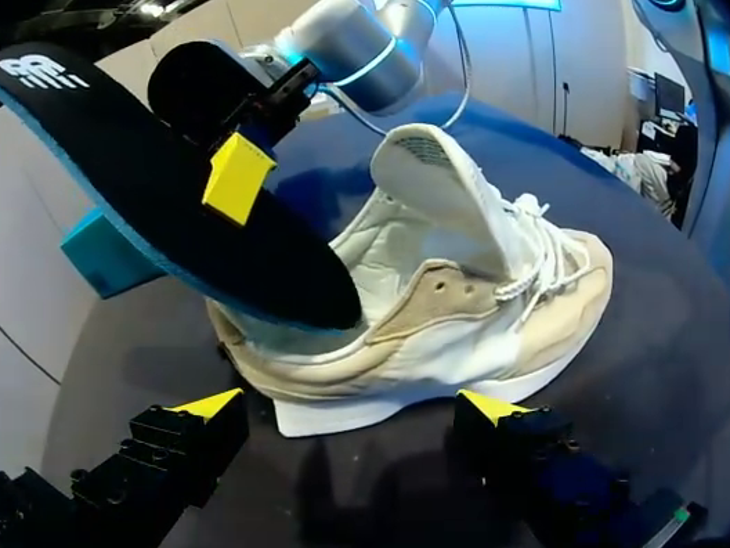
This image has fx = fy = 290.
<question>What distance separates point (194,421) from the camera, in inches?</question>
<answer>Roughly 2.6 in</answer>
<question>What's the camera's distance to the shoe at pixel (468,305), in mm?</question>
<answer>Roughly 123 mm</answer>
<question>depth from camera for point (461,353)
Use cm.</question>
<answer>Roughly 13.6 cm</answer>
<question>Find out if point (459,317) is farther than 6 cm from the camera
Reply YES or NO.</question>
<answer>YES</answer>
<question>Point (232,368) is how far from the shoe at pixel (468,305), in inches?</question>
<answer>Roughly 8.3 in</answer>
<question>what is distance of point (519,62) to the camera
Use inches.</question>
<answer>Roughly 59.7 in</answer>
